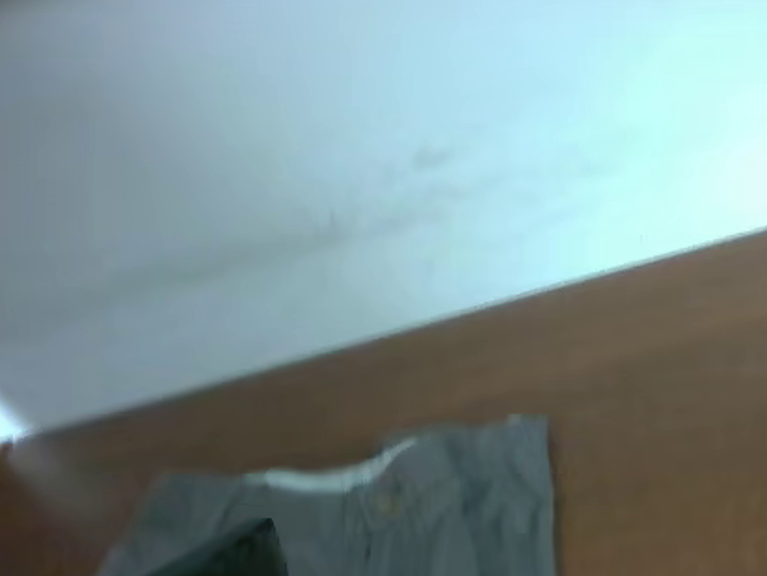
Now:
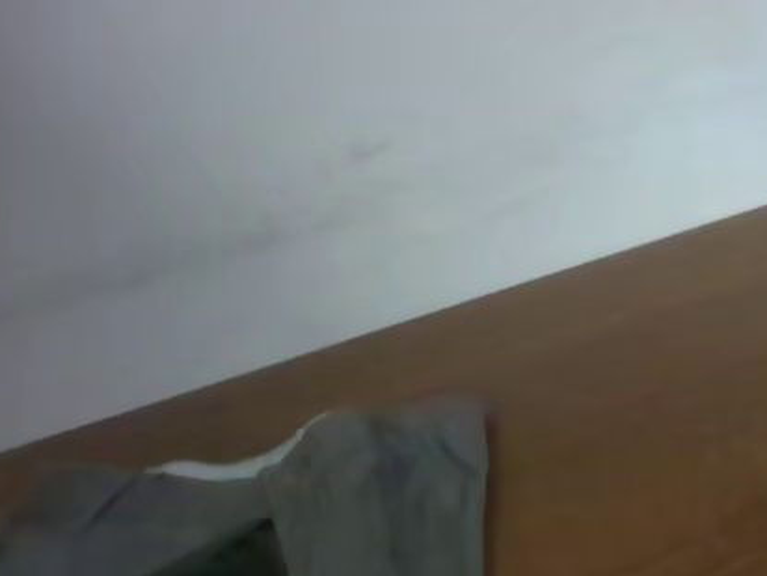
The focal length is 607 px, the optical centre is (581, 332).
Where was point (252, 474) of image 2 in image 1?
[343, 489]
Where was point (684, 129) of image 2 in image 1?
[736, 143]
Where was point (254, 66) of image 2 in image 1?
[324, 75]
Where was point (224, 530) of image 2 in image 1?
[329, 546]
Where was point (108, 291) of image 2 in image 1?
[182, 281]
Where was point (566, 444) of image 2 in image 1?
[622, 473]
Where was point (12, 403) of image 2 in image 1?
[95, 377]
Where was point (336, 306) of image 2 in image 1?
[392, 299]
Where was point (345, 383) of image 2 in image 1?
[406, 380]
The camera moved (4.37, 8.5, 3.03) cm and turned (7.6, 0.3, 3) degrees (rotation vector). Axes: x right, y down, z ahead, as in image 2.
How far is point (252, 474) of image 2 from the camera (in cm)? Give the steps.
Match in image 1: (343, 489)
Lens distortion: small
Corrected for the turn = (343, 489) rotated by (-7.6, -0.3, -3) degrees = (339, 592)
Parallax in y = 592 − 474 = 118 px
Pixels from centre = 592 − 332 = 260 px
Depth = (focal length × move down − pixels from centre × move ahead) ÷ parallax = (607 × 8.5 − 260 × 3.03) ÷ 118 = (5159.5 − 787.8) ÷ 118 = 4371.7 ÷ 118 = 37.0 cm
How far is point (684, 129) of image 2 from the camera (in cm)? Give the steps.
Match in image 1: (736, 143)
Lens distortion: small
Corrected for the turn = (736, 143) rotated by (-7.6, -0.3, -3) degrees = (720, 221)
Parallax in y = 221 − 129 = 92 px
Pixels from centre = 221 − 332 = -111 px
Depth = (focal length × move down − pixels from centre × move ahead) ÷ parallax = (607 × 8.5 − (-111) × 3.03) ÷ 92 = (5159.5 − (-336.33)) ÷ 92 = 5495.83 ÷ 92 = 59.7 cm
